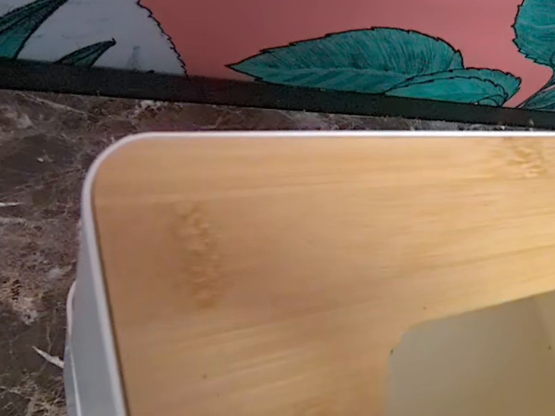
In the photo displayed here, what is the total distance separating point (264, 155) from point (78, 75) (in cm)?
37.5

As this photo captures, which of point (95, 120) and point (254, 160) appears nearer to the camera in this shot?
point (254, 160)

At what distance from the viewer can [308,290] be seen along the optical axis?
11.8cm

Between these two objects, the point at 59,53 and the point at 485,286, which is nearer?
the point at 485,286

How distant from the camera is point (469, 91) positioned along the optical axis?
606 mm

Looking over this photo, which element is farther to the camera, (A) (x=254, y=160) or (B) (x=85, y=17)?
(B) (x=85, y=17)

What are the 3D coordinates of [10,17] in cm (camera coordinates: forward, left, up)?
(44.1, 17.1, 11.8)

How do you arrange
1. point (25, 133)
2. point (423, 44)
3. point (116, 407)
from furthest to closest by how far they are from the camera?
point (423, 44)
point (25, 133)
point (116, 407)

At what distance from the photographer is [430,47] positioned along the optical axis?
0.529 m

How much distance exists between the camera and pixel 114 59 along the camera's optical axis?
48.9 centimetres

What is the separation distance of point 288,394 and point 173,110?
38.3 cm

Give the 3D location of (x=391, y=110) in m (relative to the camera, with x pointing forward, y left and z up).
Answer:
(0.558, -0.115, 0.090)

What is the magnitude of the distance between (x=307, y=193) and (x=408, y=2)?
39.7cm

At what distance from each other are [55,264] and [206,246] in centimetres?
30.5

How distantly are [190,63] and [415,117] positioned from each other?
0.716 ft

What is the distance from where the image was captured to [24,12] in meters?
0.439

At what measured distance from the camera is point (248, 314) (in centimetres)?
11.1

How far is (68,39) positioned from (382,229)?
15.43 inches

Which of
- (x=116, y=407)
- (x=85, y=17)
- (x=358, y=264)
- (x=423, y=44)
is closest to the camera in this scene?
(x=116, y=407)

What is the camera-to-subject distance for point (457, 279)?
137 millimetres

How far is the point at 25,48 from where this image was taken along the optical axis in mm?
467

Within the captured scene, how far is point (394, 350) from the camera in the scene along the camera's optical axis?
0.125m

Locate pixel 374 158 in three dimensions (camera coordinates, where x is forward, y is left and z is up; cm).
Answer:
(14.0, -2.5, 1.1)
